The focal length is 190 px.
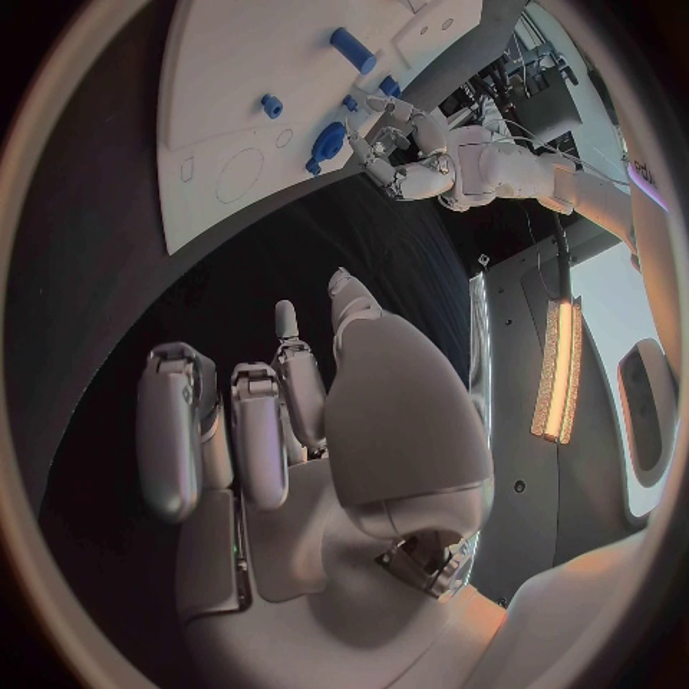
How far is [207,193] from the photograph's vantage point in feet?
0.469

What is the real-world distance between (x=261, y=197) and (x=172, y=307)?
7.19 inches

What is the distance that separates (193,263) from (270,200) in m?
0.167

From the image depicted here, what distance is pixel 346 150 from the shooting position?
0.318 meters

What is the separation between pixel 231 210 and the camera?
0.666 feet

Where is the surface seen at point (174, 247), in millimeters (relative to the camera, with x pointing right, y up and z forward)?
(-177, 83, 153)

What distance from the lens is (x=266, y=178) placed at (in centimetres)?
21.0

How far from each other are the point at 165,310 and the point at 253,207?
0.193 metres

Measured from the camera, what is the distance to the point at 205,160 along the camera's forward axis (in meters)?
0.111

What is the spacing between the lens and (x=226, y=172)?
0.474ft

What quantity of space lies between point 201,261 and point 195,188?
0.472 ft

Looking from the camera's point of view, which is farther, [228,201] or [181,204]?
[228,201]

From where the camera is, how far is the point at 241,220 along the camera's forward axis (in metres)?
0.276

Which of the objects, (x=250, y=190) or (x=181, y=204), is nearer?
(x=181, y=204)

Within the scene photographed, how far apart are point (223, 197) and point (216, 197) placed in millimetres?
11

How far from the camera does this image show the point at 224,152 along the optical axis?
0.122m

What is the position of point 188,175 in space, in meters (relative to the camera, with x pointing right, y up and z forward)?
(-0.125, 0.112, 0.108)

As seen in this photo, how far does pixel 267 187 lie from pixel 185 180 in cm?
14.2

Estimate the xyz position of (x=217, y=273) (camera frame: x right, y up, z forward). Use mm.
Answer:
(-196, 91, 267)

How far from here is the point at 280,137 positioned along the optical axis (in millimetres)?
162
